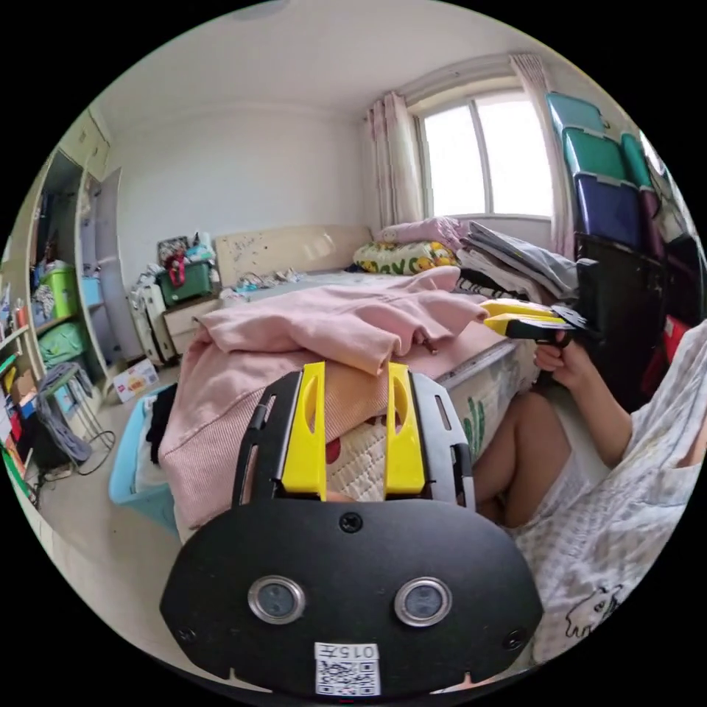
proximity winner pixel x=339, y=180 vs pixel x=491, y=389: pixel x=491, y=389
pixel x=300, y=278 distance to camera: 198 cm
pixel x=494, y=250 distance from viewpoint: 61 cm
